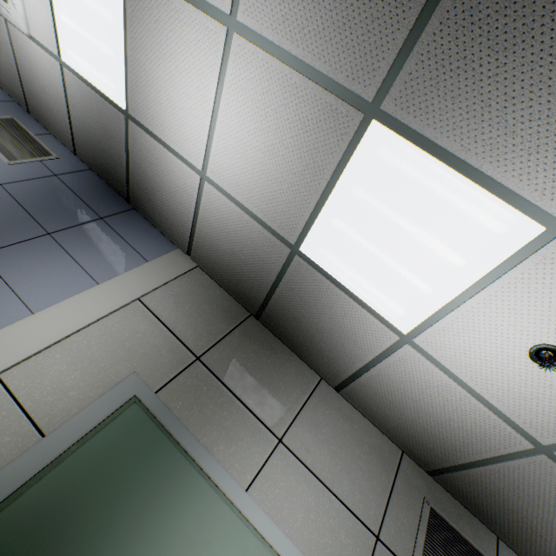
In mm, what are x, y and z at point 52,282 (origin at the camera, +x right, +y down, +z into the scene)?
(-1871, 40, 2307)

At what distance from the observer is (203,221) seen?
2.57 m

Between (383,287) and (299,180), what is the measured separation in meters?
0.90

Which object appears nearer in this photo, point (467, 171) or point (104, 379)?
point (467, 171)

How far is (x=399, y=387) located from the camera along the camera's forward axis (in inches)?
84.0

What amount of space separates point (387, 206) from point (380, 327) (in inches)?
34.2

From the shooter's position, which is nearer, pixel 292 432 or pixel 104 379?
pixel 104 379

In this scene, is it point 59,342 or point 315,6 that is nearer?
point 315,6

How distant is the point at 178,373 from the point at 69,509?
3.01 ft

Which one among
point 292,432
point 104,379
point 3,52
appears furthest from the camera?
point 3,52

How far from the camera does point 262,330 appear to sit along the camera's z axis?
9.00 feet

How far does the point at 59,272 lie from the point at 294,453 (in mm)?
2448

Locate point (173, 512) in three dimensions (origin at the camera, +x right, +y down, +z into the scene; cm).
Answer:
(-63, 141, 167)

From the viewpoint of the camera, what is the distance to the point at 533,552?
2105mm

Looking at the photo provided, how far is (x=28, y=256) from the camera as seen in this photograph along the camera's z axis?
2.38 metres

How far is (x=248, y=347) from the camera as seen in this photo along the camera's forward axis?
8.43 ft

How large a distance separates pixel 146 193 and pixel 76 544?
2.71 meters

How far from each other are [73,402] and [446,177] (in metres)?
2.60

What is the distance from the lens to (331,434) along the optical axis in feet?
7.61

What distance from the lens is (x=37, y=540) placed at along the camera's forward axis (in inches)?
55.9

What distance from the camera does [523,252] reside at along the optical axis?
1336 mm

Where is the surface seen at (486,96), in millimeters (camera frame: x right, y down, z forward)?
(873, -757, 1161)

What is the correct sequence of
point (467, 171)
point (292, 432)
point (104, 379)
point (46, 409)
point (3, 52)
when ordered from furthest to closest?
1. point (3, 52)
2. point (292, 432)
3. point (104, 379)
4. point (46, 409)
5. point (467, 171)
